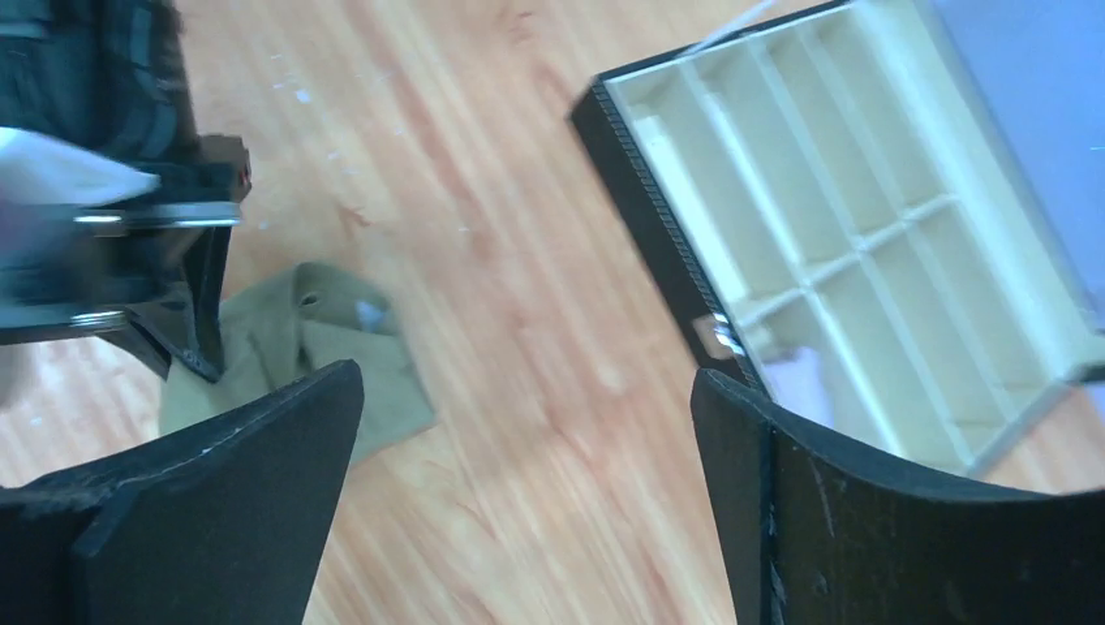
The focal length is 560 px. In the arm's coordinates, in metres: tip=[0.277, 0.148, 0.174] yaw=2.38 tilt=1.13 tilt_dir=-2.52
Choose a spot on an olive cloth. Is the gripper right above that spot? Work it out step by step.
Olive cloth: at (309, 319)
Spot straight below the gripper: (430, 407)
Error right in the picture ≈ -0.064 m
Error up in the picture ≈ 0.044 m
Picture right, in the arm's axes = (cos(yaw), sin(yaw)) = (cos(2.38), sin(2.38)) = (-0.724, 0.690)
Picture up, in the arm's axes = (-sin(yaw), cos(yaw)) = (-0.690, -0.724)
Move = error right · picture right + error up · picture up = -0.064 · (-0.724, 0.690) + 0.044 · (-0.690, -0.724) = (0.016, -0.076) m
Target = tip + move = (0.277, 0.148) + (0.016, -0.076) = (0.293, 0.072) m
Distance to move = √(0.016² + (-0.076)²) = 0.078 m
Lined up (within 0.02 m)? 0.078 ≥ 0.02, so no
